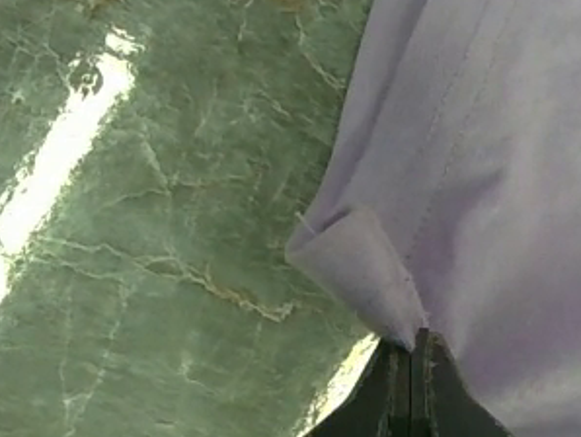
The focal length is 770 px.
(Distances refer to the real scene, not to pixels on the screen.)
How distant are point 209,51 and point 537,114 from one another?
0.254ft

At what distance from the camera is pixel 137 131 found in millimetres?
177

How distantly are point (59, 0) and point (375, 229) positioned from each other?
8.4cm

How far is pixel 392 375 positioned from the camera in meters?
0.116

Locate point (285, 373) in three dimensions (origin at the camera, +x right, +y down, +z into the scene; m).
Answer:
(-0.001, 0.038, 0.189)

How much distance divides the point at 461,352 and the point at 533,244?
32mm

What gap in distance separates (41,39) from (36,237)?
0.042 meters

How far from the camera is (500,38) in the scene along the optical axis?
178mm

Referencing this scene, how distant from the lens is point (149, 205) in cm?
18.0

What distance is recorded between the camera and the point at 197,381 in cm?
18.7

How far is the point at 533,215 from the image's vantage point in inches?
7.18

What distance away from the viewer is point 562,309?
185mm

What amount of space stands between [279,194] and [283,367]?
43 mm

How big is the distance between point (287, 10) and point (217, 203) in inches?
1.82

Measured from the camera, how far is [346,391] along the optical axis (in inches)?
7.52

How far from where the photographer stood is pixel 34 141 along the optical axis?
0.175 meters

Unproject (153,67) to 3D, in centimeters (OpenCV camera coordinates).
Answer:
(-2.9, -3.3, 17.5)

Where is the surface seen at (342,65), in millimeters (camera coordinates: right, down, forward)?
(12, -35, 178)
